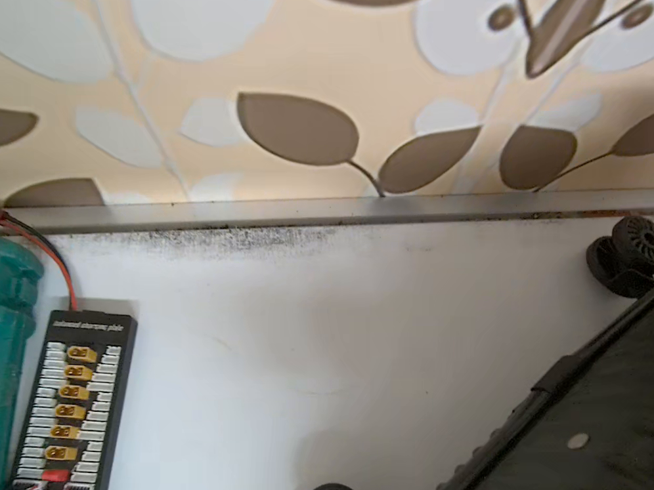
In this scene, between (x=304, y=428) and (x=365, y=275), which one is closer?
(x=304, y=428)

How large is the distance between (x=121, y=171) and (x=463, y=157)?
30.1cm

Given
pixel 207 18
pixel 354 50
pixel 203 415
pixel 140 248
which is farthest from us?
pixel 140 248

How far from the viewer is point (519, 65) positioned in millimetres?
321

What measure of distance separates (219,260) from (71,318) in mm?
129

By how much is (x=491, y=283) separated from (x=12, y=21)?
39.6cm

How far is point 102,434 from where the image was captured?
31.6cm

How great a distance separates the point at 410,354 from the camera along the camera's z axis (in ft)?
1.236

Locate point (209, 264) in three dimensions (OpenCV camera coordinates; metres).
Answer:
(-0.107, 0.018, 0.392)

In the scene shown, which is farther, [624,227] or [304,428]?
[624,227]

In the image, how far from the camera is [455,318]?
39.4 centimetres

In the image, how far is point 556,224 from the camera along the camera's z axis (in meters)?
0.442

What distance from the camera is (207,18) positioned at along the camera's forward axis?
26.6 centimetres

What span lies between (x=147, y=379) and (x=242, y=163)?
0.617 feet

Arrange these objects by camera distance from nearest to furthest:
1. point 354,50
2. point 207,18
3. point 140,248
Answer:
point 207,18, point 354,50, point 140,248

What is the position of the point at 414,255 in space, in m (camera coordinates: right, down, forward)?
(0.080, 0.011, 0.414)

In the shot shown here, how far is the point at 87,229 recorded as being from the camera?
409 millimetres

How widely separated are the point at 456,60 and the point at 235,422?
29.7 cm

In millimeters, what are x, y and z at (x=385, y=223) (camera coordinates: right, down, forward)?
(55, -17, 433)

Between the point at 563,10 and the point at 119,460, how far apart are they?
42.1 cm

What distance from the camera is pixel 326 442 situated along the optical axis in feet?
1.118

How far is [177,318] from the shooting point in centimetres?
37.0

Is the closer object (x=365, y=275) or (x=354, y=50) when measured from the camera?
(x=354, y=50)
